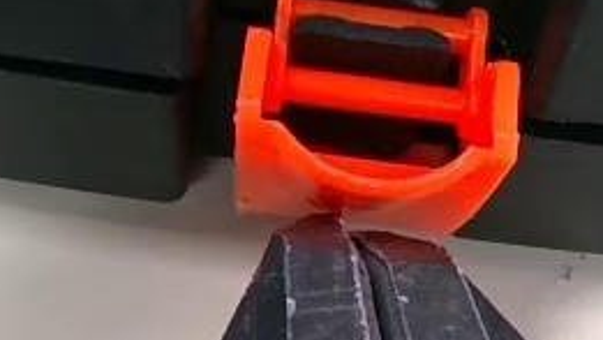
I need the width of the orange latch.
Answer:
0.027 m
